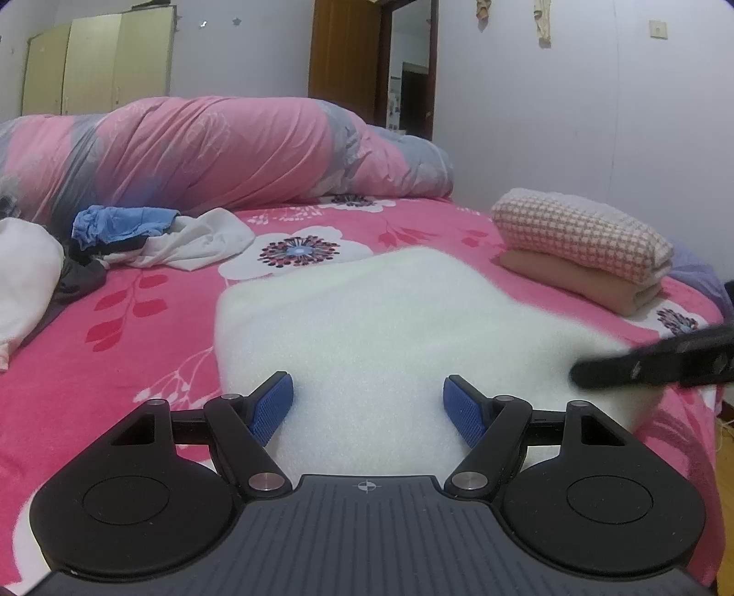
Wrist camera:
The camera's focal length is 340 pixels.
### which is deeper the spot at (129, 182) or the spot at (93, 259)
Tell me briefly.
It's the spot at (129, 182).

### Determine the distance from the spot at (508, 119) to the spot at (314, 401). Tell me briefly.
It comes to 180.0 cm.

### distance from camera to the spot at (508, 119)? Tell me briefly.
146.8 cm from the camera.

### Distance of the spot at (314, 401) from the lens? Tell me briefly.
About 14.6 cm.

### Give me the direct distance from the spot at (129, 182) to the spot at (285, 357). Tell me briefly.
Just about 60.7 cm.

